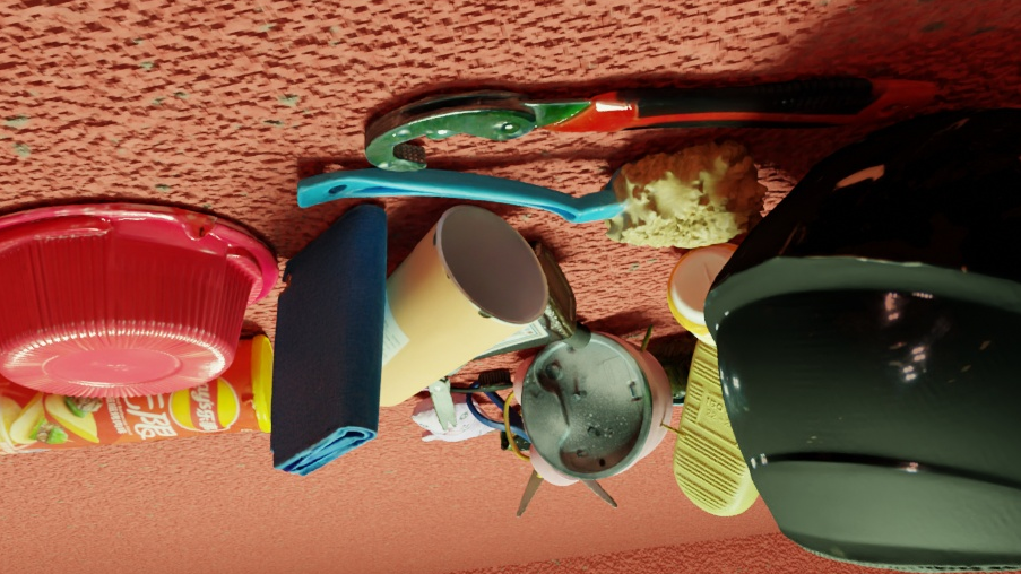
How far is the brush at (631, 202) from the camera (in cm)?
54.3
